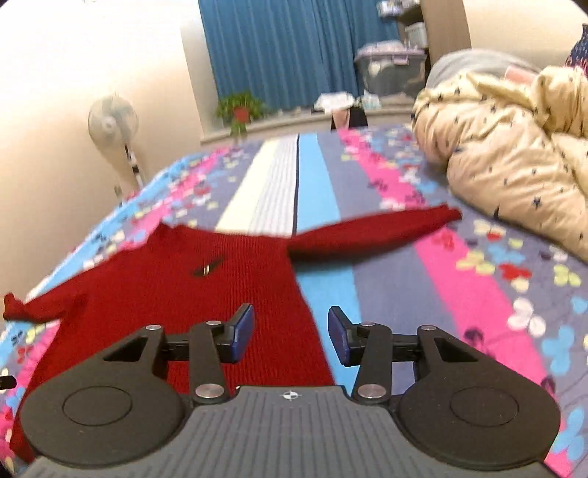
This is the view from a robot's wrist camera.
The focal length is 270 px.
At what distance from the camera does the cream quilt near 514,154 appear?
=> 0.419 m.
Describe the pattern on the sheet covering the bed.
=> Colourful stripes with flowers
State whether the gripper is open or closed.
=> Open
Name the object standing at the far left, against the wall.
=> It is a white fan on a stand.
